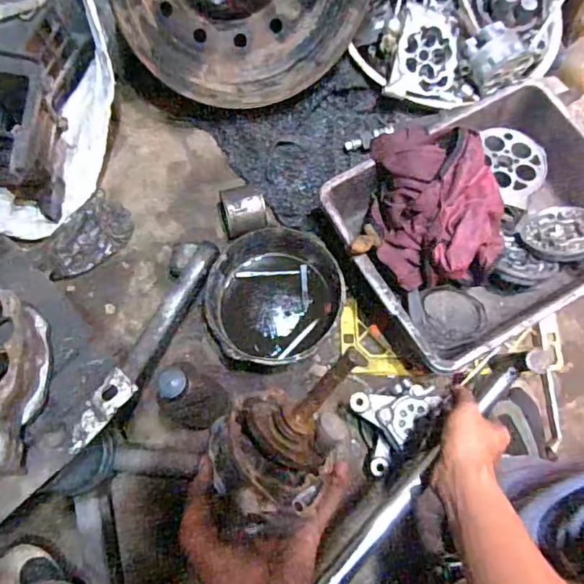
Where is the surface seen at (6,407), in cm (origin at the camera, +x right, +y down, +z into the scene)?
(-16.6, 6.7, 31.0)

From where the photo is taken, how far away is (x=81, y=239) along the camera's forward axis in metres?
0.822

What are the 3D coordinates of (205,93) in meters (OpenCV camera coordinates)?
(-0.132, -0.301, 0.809)

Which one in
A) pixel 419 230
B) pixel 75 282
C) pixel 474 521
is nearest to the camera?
pixel 474 521

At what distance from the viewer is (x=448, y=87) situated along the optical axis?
0.862m

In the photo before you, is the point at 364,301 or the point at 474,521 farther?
the point at 364,301

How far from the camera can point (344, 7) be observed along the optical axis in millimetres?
806

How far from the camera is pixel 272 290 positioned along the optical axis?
2.667 ft

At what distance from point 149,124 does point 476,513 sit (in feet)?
2.469

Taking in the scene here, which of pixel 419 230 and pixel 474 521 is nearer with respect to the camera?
pixel 474 521

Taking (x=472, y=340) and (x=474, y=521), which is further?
(x=472, y=340)

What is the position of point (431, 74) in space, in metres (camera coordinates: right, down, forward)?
(0.227, -0.354, 0.869)

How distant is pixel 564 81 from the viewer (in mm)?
938

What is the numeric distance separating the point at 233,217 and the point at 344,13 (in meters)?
0.355

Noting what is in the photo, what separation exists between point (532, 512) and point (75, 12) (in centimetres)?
86.4

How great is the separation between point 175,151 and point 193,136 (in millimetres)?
39

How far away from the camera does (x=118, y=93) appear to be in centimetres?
89.5

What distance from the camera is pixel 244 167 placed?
863 millimetres

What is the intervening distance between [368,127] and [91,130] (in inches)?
17.68

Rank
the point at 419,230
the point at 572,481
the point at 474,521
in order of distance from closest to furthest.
the point at 474,521 → the point at 572,481 → the point at 419,230

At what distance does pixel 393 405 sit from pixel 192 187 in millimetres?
452

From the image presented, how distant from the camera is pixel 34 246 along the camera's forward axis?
0.809m

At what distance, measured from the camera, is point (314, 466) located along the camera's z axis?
1.429 ft
